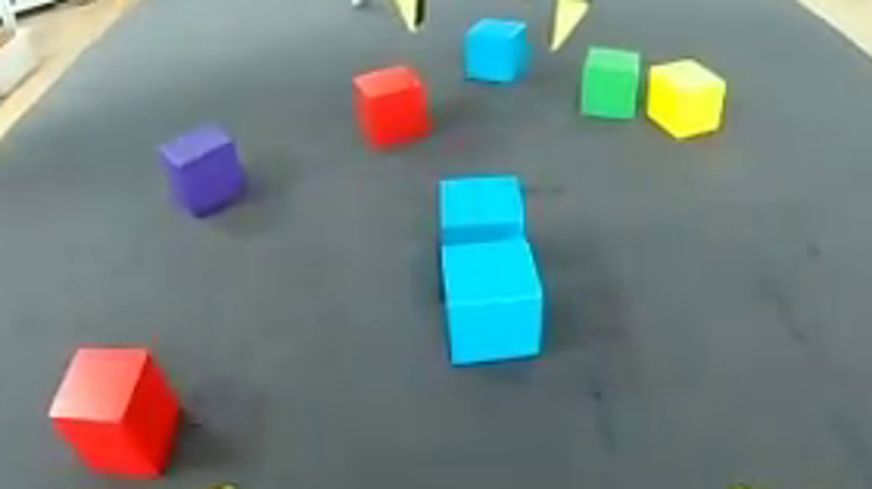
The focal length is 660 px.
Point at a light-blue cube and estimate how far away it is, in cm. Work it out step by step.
Position in the image: (493, 284)
Endpoints: (487, 241), (499, 358)
Size in pixels = sqrt((499 - 487)**2 + (358 - 241)**2) = 118 px
True size ~ 4.0 cm
Depth = focal length * true size / size in pixels = 660 * 4.0 / 118 = 22.4 cm
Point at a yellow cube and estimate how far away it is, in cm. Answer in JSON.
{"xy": [686, 91], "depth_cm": 32.7}
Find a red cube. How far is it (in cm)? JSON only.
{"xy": [119, 403], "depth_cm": 17.0}
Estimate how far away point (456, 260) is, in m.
0.221
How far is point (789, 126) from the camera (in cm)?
35.6
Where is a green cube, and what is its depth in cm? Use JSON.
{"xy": [608, 82], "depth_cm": 34.7}
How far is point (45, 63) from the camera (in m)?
2.650
